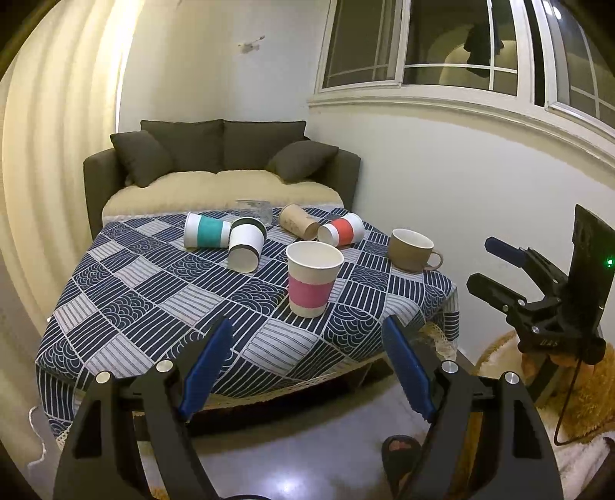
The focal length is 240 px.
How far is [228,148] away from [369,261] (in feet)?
4.026

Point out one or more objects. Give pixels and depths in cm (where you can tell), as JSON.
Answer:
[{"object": "clear glass", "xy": [254, 210]}, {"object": "desk", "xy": [127, 292], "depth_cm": 30.3}]

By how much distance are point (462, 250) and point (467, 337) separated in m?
0.330

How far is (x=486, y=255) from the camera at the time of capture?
0.633m

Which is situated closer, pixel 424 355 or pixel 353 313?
pixel 424 355

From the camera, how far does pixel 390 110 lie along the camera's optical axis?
0.896m

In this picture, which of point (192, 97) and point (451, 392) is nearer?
point (451, 392)

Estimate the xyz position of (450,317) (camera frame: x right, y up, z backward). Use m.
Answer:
(0.340, -0.143, -0.484)

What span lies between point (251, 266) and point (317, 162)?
92.6 centimetres

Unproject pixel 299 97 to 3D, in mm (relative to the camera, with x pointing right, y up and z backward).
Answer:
(-68, 1161, -1439)

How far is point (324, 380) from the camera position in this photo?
0.362m

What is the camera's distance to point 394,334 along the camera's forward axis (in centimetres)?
10.3

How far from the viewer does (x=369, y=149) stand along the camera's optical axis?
1075 millimetres

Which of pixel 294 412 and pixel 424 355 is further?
pixel 294 412

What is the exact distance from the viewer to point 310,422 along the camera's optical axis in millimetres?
537

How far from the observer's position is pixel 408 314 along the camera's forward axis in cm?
39.2

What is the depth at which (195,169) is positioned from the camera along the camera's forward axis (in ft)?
4.052

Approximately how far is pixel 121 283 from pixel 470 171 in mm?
996
